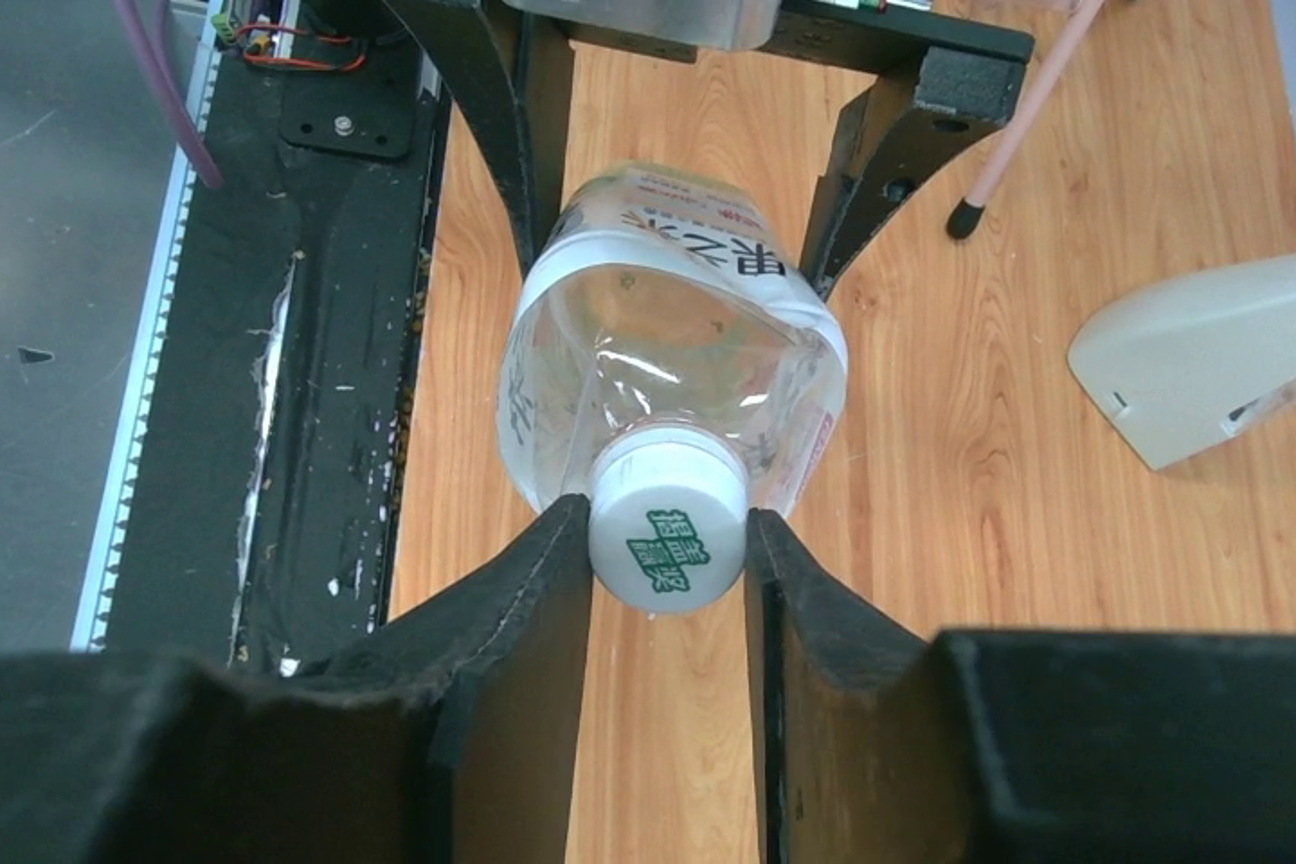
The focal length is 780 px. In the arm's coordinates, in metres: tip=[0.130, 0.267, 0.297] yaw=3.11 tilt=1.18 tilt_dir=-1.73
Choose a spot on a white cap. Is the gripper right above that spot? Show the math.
White cap: at (668, 540)
Going straight down, the gripper lands at: (668, 520)
Error right in the image ≈ -0.002 m
Error up in the image ≈ -0.005 m
Image right, in the arm's axes = (cos(yaw), sin(yaw)) = (cos(3.11), sin(3.11)) = (-1.000, 0.032)
Image up, in the arm's axes = (-sin(yaw), cos(yaw)) = (-0.032, -1.000)
Move = error right × image right + error up × image up = -0.002 × (-1.000, 0.032) + (-0.005) × (-0.032, -1.000) = (0.002, 0.005) m
New position = tip + move = (0.130, 0.267) + (0.002, 0.005) = (0.132, 0.272) m
Distance to move = √(0.002² + 0.005²) = 0.005 m
Lined up (within 0.02 m)? 0.005 < 0.02, so yes
